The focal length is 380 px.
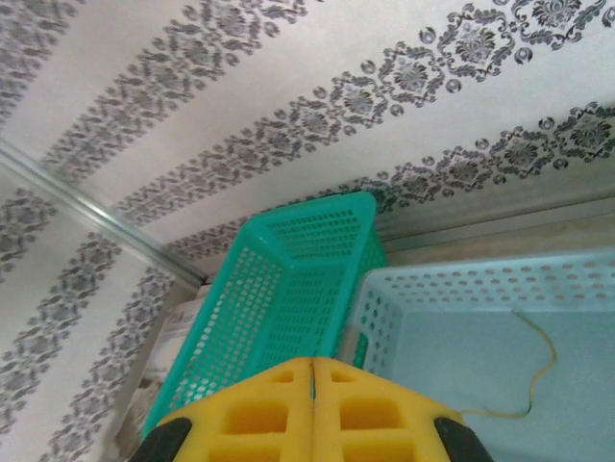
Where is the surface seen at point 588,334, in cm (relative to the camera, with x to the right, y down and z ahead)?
(24.0, 8.5, 32.0)

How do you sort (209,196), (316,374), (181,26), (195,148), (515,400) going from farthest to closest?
(209,196) → (195,148) → (181,26) → (515,400) → (316,374)

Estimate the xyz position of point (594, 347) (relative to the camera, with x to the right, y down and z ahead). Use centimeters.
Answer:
(23.9, 9.4, 31.2)

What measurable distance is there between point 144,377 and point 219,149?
0.437 meters

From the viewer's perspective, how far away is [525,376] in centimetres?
33.3

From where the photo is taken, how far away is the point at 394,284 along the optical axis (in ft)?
1.346

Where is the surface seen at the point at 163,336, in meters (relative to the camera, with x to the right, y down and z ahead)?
(-0.272, 0.191, 0.712)

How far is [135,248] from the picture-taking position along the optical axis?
2.538 ft

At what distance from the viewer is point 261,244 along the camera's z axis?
61.6 centimetres

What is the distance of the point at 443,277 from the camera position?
369mm

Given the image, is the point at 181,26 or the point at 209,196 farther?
the point at 209,196

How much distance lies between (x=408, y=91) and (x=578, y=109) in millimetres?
152

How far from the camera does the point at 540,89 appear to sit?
1.094ft

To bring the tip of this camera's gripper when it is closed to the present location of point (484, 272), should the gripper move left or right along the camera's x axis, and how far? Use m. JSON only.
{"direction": "right", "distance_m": 0.160}

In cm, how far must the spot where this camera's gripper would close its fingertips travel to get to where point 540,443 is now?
30.6

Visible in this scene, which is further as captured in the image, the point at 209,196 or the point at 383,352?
the point at 209,196

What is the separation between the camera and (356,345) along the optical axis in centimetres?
38.4

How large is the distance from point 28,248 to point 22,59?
0.325 meters

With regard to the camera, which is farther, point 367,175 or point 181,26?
point 367,175

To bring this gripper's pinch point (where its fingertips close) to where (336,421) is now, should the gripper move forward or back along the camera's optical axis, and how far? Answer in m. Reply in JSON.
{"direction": "back", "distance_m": 0.030}

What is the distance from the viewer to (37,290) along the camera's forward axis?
25.37 inches

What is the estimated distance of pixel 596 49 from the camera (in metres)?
0.297

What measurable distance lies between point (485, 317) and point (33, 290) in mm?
699

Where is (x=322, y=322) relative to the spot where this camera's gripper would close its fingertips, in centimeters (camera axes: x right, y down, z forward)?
(2.0, 8.6, 42.9)

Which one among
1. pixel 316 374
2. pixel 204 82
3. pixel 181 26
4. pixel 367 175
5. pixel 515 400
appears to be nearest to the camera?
pixel 316 374

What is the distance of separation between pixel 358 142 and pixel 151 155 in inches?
12.50

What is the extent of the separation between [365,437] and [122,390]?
0.800 metres
